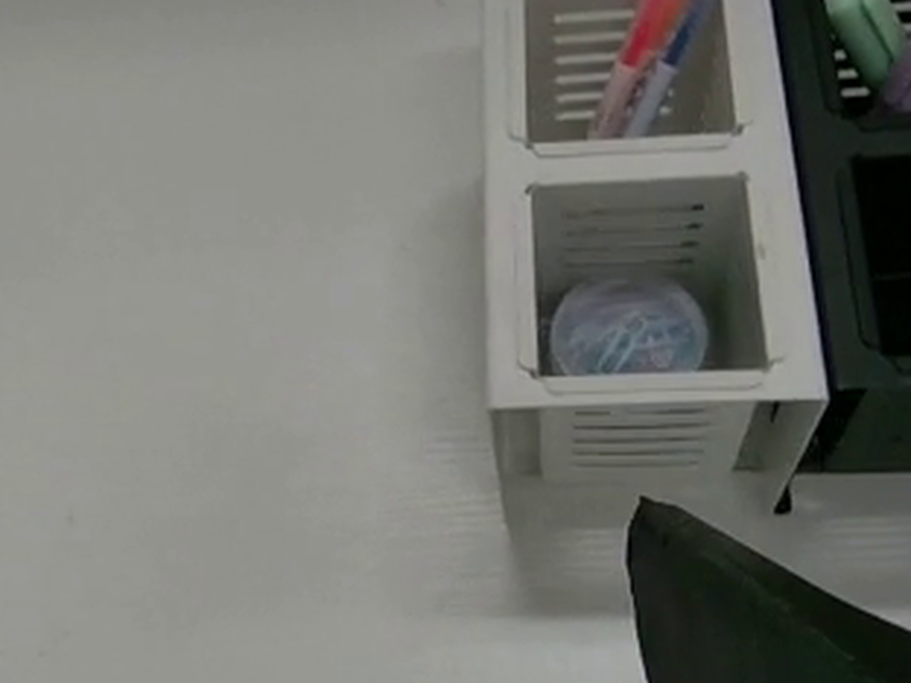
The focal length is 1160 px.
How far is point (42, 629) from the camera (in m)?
0.516
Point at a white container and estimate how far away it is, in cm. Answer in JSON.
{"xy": [690, 202], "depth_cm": 41.0}
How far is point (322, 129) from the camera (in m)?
0.599
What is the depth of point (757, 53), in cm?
41.5
